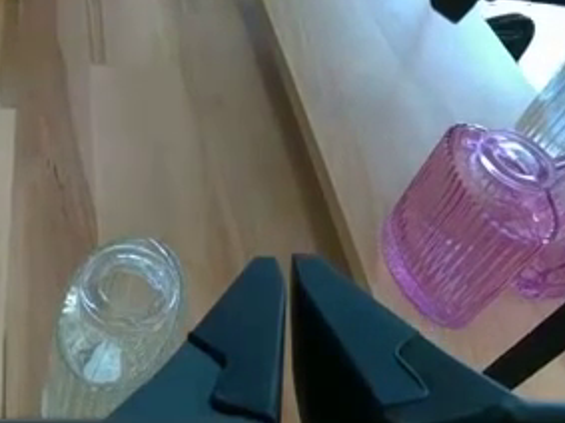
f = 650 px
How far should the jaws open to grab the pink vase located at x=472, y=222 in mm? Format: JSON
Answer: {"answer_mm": 61}
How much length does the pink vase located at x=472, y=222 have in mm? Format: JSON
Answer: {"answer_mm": 87}
